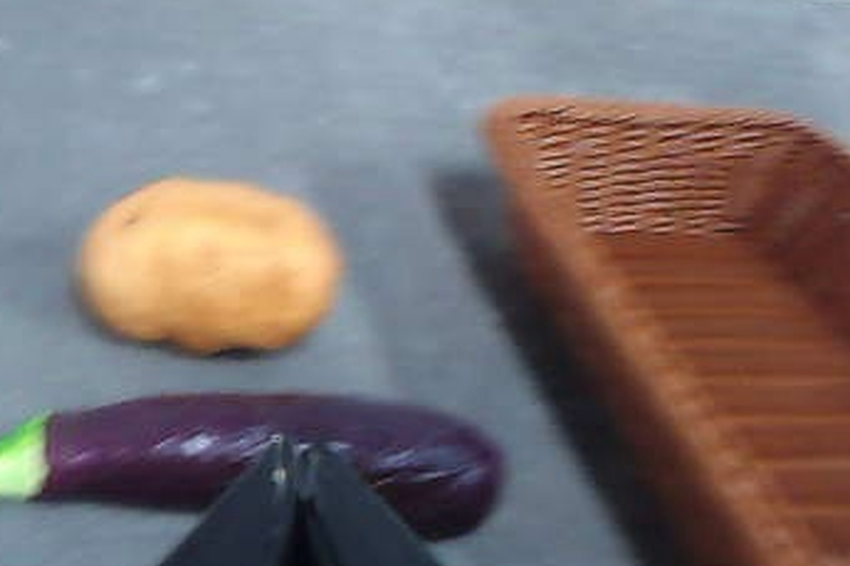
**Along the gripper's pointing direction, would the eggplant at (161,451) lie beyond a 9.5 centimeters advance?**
yes

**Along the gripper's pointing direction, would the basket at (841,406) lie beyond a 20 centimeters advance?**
yes

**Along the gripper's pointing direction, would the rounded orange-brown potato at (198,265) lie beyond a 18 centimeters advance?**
yes

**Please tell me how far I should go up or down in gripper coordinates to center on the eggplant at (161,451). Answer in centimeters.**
down 10.3 centimeters

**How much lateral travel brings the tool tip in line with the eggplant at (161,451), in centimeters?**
left 4.1 centimeters

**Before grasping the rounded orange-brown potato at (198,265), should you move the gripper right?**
no

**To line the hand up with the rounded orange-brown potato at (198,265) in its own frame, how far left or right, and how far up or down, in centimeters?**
left 3.4 centimeters / down 6.9 centimeters

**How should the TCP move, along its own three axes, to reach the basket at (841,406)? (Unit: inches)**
right 8.8 inches / down 6.0 inches / forward 11.8 inches

